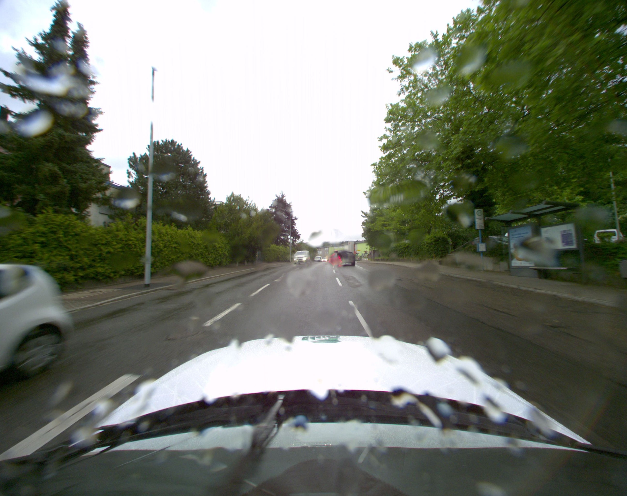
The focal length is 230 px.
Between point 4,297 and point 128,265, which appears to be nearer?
point 4,297

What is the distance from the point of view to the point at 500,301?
22.0 ft

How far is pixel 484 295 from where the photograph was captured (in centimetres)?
756

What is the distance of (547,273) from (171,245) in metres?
19.8

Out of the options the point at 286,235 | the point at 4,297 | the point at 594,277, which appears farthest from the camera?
the point at 286,235

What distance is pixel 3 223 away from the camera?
736 cm

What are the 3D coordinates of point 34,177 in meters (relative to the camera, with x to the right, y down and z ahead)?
(-12.30, -2.97, 10.20)

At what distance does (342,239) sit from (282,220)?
2697 centimetres

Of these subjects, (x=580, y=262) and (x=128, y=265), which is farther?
(x=128, y=265)

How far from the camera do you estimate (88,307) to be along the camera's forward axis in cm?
370

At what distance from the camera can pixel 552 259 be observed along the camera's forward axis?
997cm

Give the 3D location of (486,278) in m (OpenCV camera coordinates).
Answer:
(7.64, 1.44, 10.61)

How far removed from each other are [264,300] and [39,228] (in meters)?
8.82

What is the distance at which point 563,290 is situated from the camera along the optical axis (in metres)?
7.34

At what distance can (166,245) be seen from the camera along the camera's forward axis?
14648mm

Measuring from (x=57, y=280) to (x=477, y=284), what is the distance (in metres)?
12.5

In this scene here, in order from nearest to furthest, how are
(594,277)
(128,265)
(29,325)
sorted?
1. (29,325)
2. (594,277)
3. (128,265)

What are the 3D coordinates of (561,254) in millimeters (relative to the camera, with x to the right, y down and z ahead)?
(10251, 327, 9881)

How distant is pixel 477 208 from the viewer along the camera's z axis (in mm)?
13447

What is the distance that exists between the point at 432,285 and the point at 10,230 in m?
15.2

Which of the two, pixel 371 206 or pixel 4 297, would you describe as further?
pixel 371 206

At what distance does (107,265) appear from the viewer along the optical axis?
10656mm

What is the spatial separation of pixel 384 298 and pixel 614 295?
606 cm
